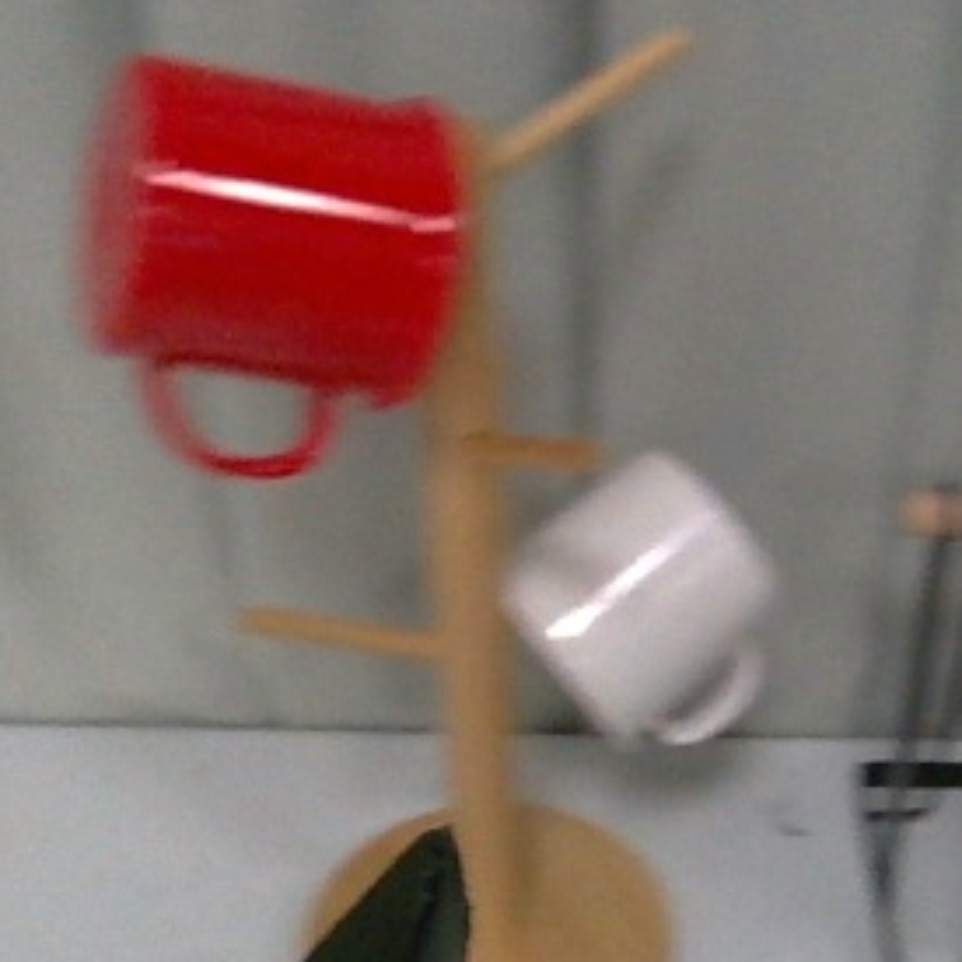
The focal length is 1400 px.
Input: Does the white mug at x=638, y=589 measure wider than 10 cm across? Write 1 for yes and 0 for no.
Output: 0
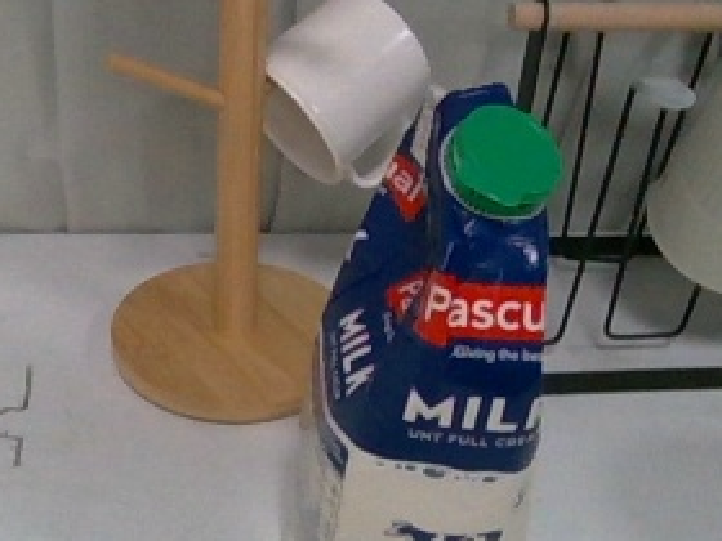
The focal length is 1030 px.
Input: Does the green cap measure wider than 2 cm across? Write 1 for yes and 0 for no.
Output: 1
